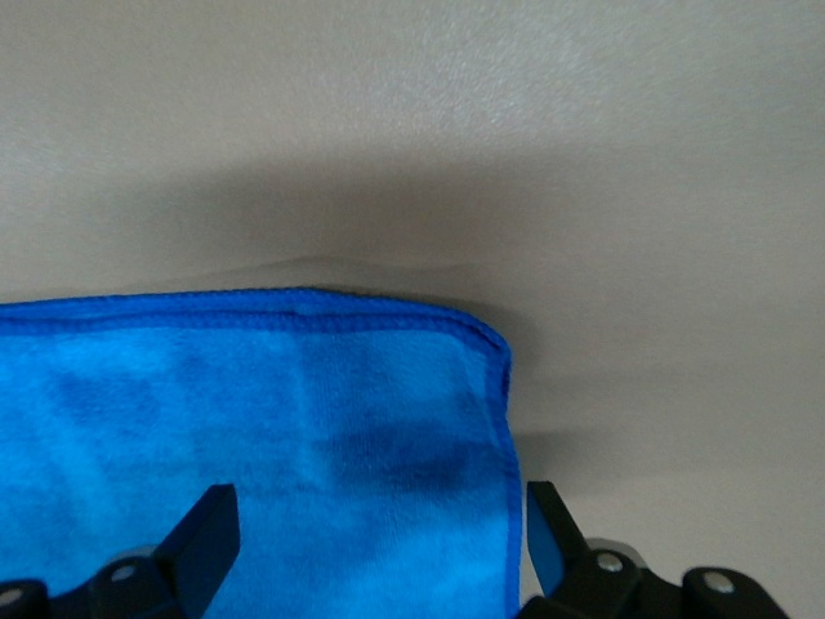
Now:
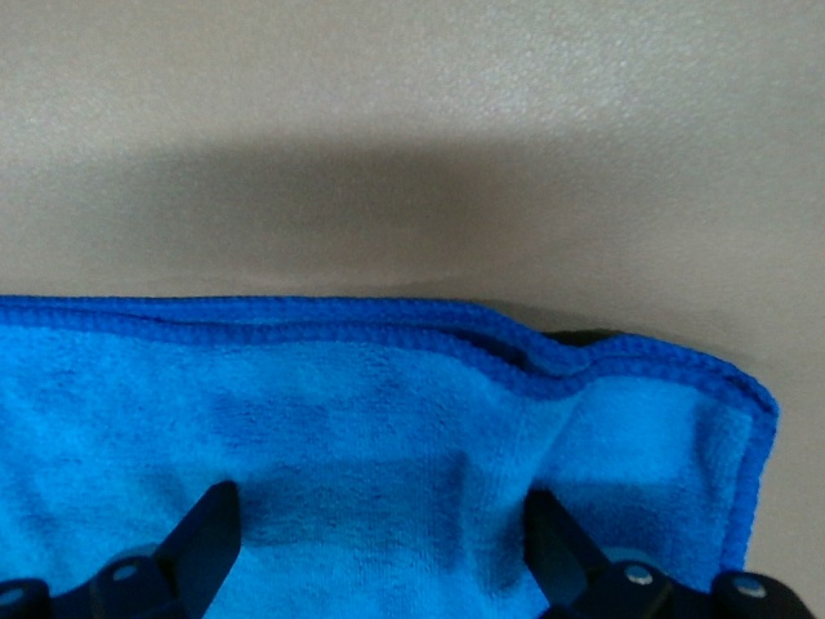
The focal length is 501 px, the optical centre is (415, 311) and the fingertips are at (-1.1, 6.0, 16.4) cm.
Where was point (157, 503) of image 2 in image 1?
[31, 469]
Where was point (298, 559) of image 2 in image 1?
[150, 507]
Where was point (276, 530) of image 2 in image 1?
[128, 485]
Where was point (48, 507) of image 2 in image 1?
out of view
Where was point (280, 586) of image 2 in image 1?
[139, 531]
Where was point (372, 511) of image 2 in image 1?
[199, 462]
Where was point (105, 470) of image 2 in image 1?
out of view
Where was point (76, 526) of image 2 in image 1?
out of view
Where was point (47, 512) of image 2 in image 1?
out of view
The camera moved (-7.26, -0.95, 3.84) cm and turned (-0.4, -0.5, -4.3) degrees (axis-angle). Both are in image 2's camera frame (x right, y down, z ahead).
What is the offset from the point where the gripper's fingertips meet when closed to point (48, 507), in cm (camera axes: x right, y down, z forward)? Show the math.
In image 1: out of view, so can't triangulate
Depth by eye ≈ 15.0 cm
Right of the camera ≈ -11.2 cm
Down from the camera ≈ 5.9 cm
From the fingertips = (right, down, depth) - fingertips = (-11.2, 5.9, 15.0) - (-1.1, 6.0, 16.4) = (-10.1, -0.1, -1.4) cm
Would the fingertips close on that exact spot? no
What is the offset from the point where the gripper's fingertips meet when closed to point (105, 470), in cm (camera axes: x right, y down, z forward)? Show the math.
In image 1: out of view, so can't triangulate
Depth by eye ≈ 14.5 cm
Right of the camera = (x - centre x) * depth / focal length = (105 - 415) * 14.5 / 501 = -9.0 cm
Down from the camera = (y - centre y) * depth / focal length = (470 - 311) * 14.5 / 501 = 4.6 cm
From the fingertips = (right, down, depth) - fingertips = (-9.0, 4.6, 14.5) - (-1.1, 6.0, 16.4) = (-7.9, -1.4, -1.9) cm
Would the fingertips close on that exact spot? no
